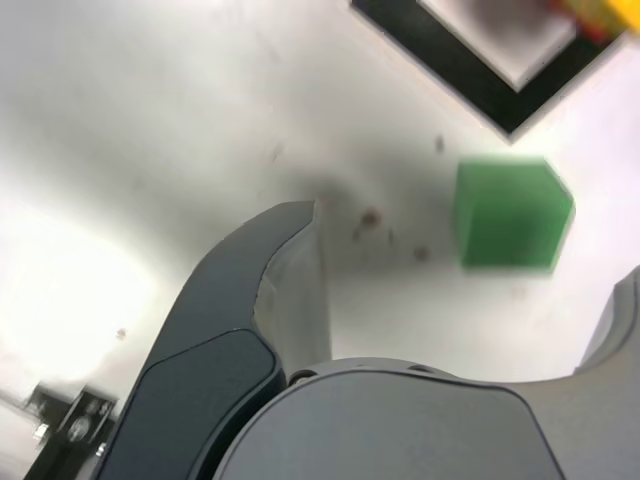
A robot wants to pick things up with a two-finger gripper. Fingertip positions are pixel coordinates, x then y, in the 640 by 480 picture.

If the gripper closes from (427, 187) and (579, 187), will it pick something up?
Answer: Yes

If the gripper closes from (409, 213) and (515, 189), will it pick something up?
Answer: No

